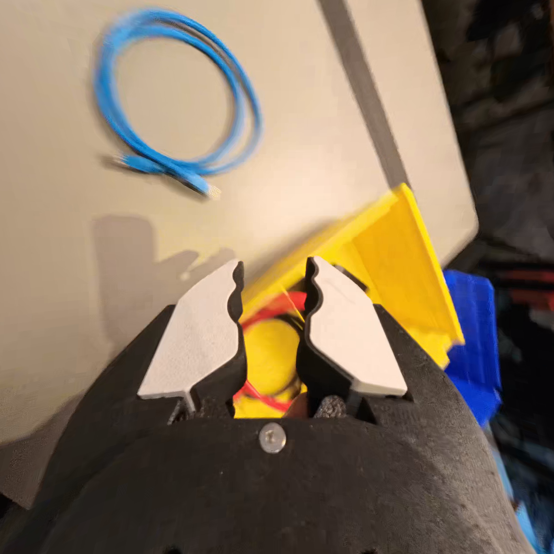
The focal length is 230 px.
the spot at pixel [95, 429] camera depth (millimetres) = 55
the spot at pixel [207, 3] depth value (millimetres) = 242
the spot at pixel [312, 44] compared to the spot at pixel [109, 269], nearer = spot at pixel [109, 269]
